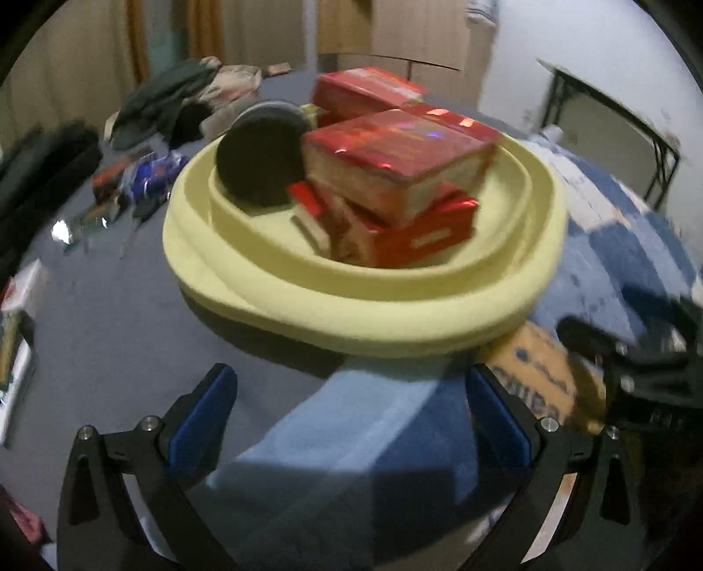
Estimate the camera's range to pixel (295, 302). 8.2 cm
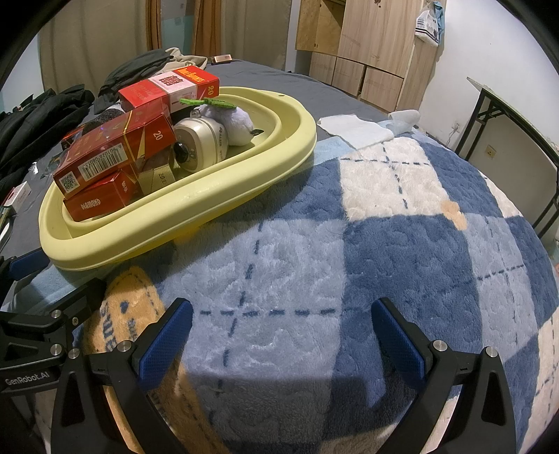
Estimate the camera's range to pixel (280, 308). 10.5 cm
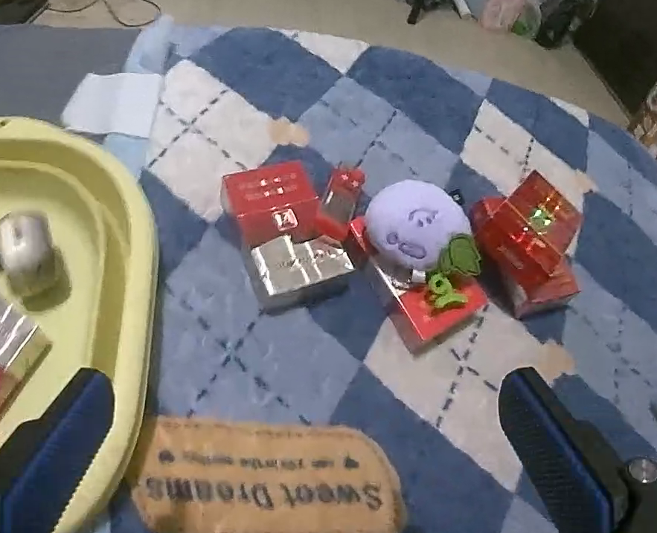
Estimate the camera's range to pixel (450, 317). 27.1 cm
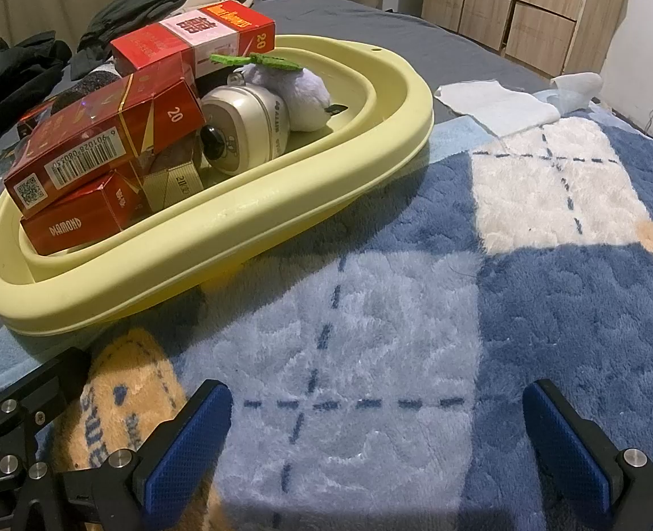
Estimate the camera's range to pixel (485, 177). 16.2 cm
